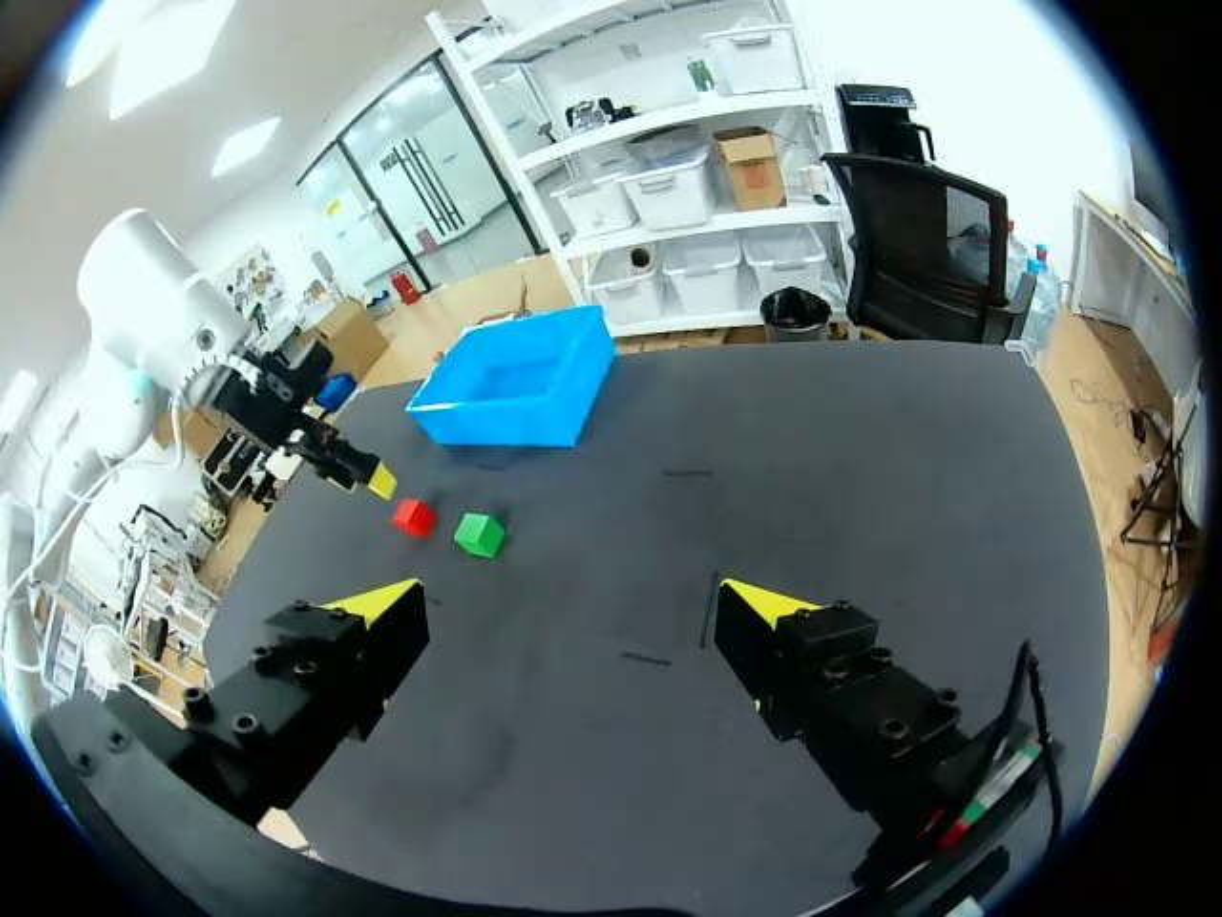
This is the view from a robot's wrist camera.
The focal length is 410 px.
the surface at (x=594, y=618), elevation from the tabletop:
0.0 cm
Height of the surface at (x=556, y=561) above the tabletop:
0.0 cm
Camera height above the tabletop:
27.2 cm
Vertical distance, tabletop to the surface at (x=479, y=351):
4.2 cm
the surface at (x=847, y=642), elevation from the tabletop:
18.5 cm
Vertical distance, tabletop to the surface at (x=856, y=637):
18.5 cm
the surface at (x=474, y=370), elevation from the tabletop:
2.7 cm
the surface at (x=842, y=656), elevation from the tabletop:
18.4 cm
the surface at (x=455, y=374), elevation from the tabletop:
4.6 cm
